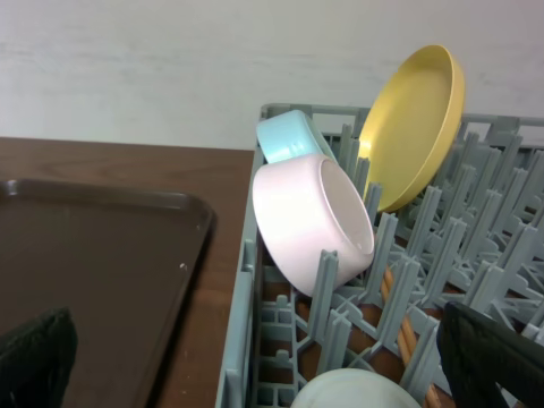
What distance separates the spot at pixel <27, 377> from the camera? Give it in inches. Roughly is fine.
Along the camera's viewing axis, the spot at pixel <27, 377> is 3 inches out.
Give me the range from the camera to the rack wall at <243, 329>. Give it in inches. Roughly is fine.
The photo places the rack wall at <243, 329> at a depth of 7 inches.
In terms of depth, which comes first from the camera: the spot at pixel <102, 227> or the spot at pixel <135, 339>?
Weighing the spot at pixel <102, 227> against the spot at pixel <135, 339> for camera distance, the nearer is the spot at pixel <135, 339>.
